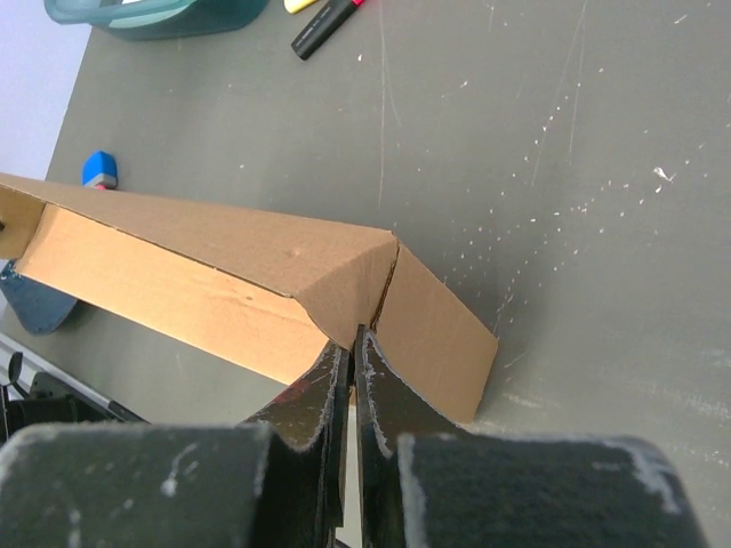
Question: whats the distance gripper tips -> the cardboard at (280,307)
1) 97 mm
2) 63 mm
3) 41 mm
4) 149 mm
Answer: 3)

